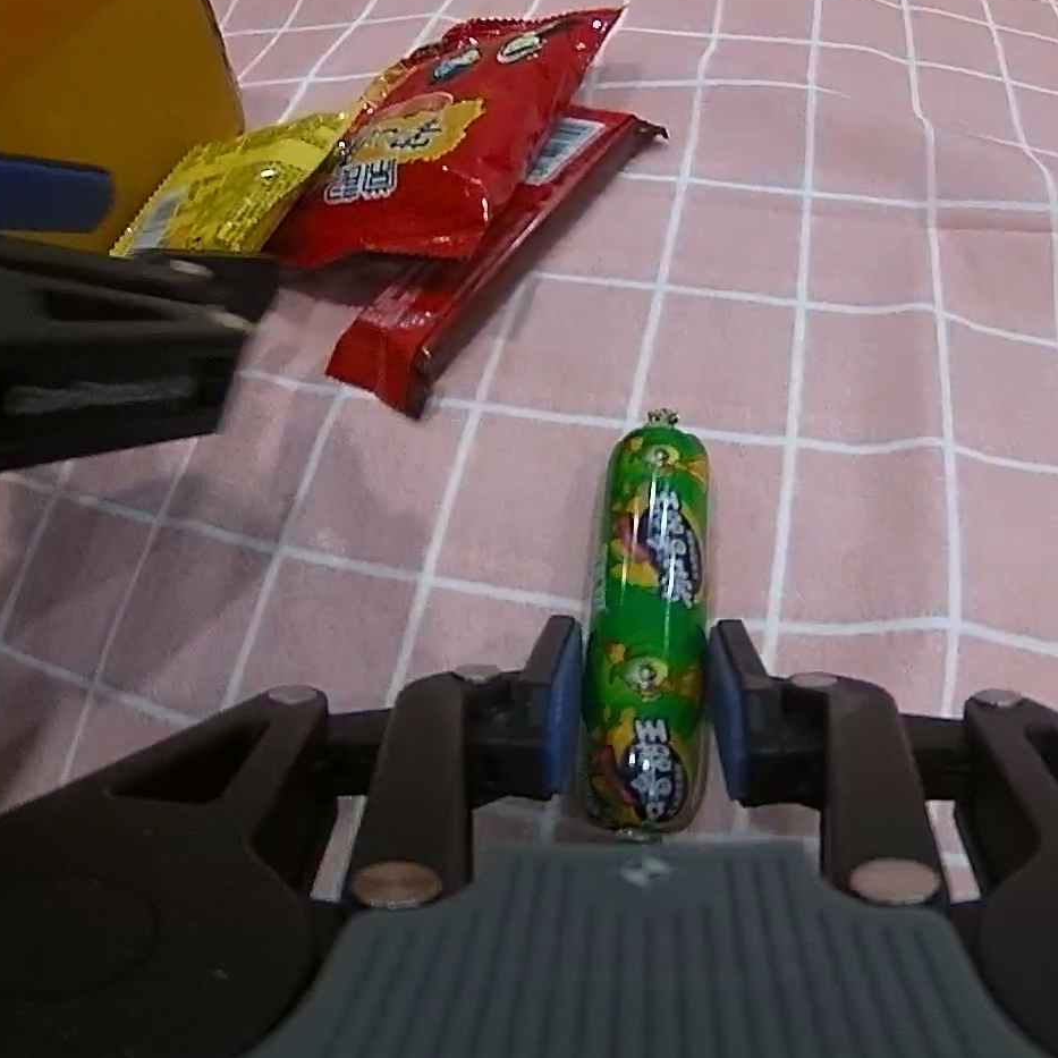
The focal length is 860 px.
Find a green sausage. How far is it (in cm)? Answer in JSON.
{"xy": [644, 659], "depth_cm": 13.4}
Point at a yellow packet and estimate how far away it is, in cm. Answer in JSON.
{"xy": [228, 194], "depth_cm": 21.9}
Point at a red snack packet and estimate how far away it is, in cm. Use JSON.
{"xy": [405, 337], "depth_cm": 20.5}
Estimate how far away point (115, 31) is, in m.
0.205
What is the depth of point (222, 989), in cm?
4.2
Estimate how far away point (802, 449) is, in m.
0.198
